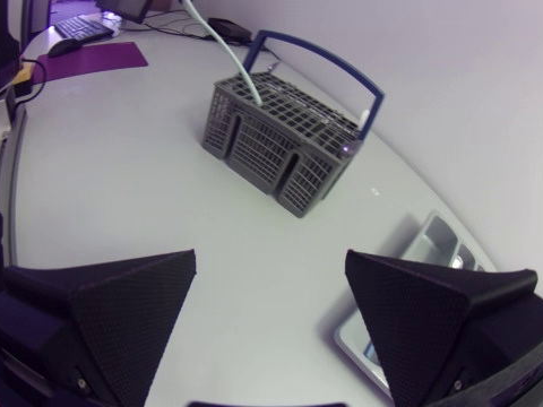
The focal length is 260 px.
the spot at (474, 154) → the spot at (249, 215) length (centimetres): 61.8
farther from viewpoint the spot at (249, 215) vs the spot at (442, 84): spot at (442, 84)
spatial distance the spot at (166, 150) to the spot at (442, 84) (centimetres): 69.6
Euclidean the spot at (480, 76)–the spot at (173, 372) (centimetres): 83.6
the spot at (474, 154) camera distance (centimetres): 52.5
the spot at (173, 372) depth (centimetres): 19.5
